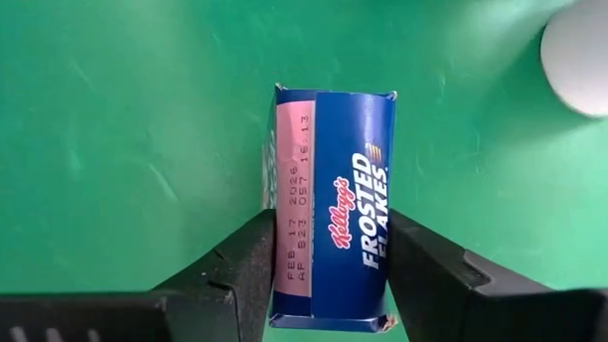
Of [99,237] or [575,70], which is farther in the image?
[575,70]

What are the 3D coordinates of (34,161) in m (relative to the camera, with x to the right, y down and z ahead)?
(-0.168, -0.006, 0.199)

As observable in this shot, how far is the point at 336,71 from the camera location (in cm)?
23.2

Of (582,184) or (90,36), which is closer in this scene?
(90,36)

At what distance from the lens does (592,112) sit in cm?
24.8

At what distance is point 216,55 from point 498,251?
0.246m

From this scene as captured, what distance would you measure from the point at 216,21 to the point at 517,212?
0.260m

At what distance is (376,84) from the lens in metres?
0.236

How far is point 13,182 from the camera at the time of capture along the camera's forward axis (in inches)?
7.75

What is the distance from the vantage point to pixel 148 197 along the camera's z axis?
0.208 metres

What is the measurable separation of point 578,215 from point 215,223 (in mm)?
275

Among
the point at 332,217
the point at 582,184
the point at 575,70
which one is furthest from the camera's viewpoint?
the point at 582,184

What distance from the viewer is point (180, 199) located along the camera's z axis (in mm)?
210

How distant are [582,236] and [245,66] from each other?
0.286 m

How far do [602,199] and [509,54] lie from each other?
0.137 metres

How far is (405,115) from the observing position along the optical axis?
0.775ft

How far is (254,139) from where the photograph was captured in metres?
0.220

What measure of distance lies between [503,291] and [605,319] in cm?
2.2

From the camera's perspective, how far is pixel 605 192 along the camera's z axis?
25.4cm

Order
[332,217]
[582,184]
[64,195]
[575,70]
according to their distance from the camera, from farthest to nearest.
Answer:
[582,184]
[575,70]
[64,195]
[332,217]

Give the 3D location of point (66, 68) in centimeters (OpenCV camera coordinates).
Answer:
(-15.4, -6.7, 20.7)

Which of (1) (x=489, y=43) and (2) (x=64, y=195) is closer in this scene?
(2) (x=64, y=195)

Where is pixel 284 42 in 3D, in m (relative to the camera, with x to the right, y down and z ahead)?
(-0.014, -0.091, 0.229)
